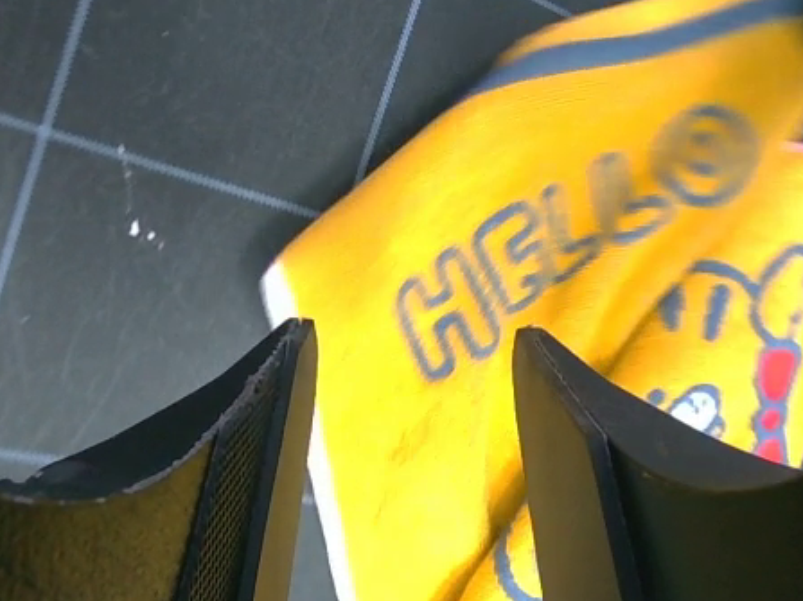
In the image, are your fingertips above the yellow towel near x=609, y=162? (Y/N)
N
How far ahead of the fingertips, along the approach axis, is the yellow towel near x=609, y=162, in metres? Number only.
0.129
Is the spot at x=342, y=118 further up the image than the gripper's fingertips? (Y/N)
Y
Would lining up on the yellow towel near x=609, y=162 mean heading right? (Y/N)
Y
